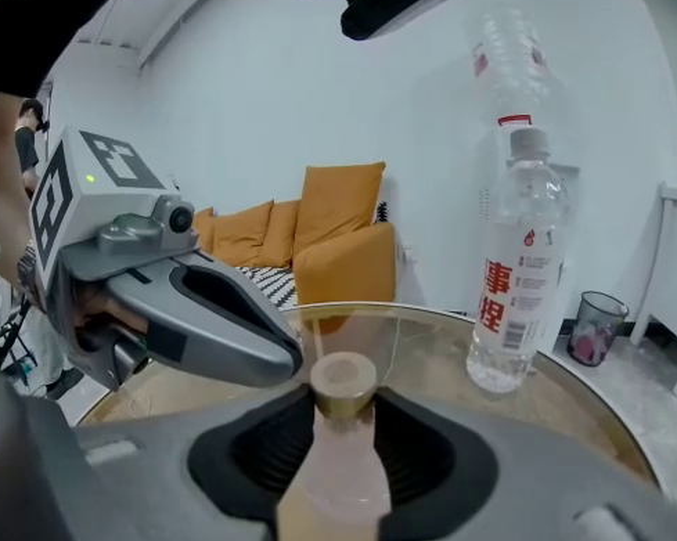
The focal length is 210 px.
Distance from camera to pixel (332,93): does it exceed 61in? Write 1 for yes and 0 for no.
0

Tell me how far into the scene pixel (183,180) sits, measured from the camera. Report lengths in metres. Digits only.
1.610

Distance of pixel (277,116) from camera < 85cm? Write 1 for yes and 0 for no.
0

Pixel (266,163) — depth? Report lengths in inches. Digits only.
47.6

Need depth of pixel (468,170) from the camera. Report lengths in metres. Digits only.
0.789

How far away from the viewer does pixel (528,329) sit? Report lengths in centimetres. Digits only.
13.3

